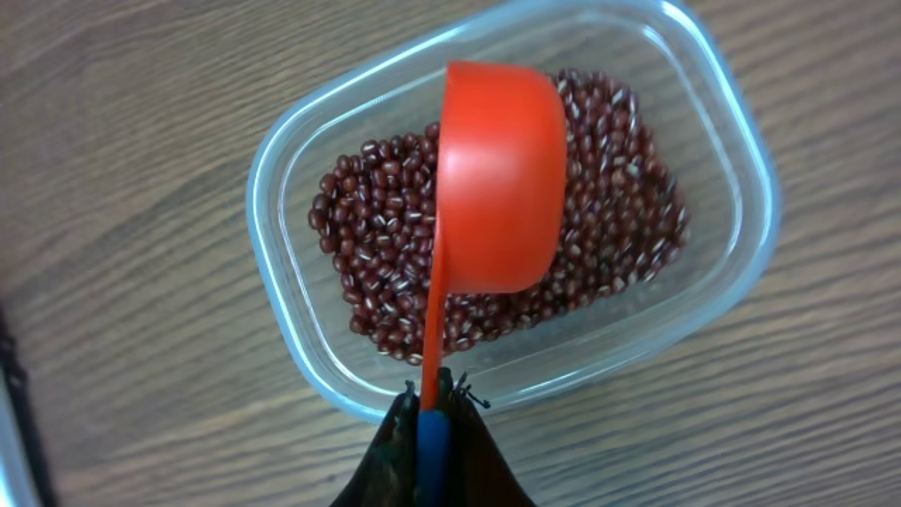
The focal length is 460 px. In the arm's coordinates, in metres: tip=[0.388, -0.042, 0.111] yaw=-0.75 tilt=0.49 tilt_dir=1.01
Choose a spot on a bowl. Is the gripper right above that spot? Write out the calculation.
Bowl: at (327, 128)
Where the gripper would land: (469, 351)
Gap right in the image: about -0.047 m
Gap up in the image: about 0.079 m
Image right, in the arm's axes = (cos(yaw), sin(yaw)) = (cos(-0.75), sin(-0.75)) = (0.732, -0.682)
Image up, in the arm's axes = (-sin(yaw), cos(yaw)) = (0.682, 0.732)
Move = gap right * image right + gap up * image up = -0.047 * (0.732, -0.682) + 0.079 * (0.682, 0.732) = (0.019, 0.090) m
Target = tip + move = (0.388, -0.042) + (0.019, 0.090) = (0.407, 0.048) m
Distance to move = sqrt(0.019^2 + 0.090^2) = 0.092 m
Lined up (within 0.02 m)? 0.092 >= 0.02, so no
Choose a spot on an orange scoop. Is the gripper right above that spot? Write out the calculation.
Orange scoop: at (501, 142)
Where the gripper would land: (469, 351)
Gap right in the image: about 0.012 m
Gap up in the image: about 0.058 m
Image right, in the arm's axes = (cos(yaw), sin(yaw)) = (cos(-0.75), sin(-0.75)) = (0.732, -0.682)
Image up, in the arm's axes = (-sin(yaw), cos(yaw)) = (0.682, 0.732)
Move = gap right * image right + gap up * image up = 0.012 * (0.732, -0.682) + 0.058 * (0.682, 0.732) = (0.048, 0.034) m
Target = tip + move = (0.388, -0.042) + (0.048, 0.034) = (0.436, -0.008) m
Distance to move = sqrt(0.048^2 + 0.034^2) = 0.059 m
Lined up (within 0.02 m)? 0.059 >= 0.02, so no
